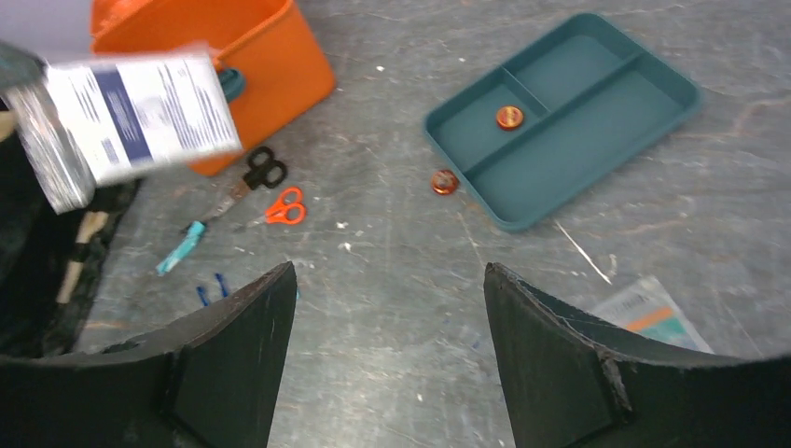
Q1. lateral delta fingertips to the small scissors near (x=262, y=162)
(Unit: centimeters) Roughly is fine. Reply in plain English.
A1. Maybe 15 cm to the left.

Q2. Along the gripper's pointing direction, how far is the fingertip plane from the small scissors near (x=262, y=162) in centimeters? Roughly is fine. Reply in plain English.
A2. The small scissors near (x=262, y=162): 28 cm.

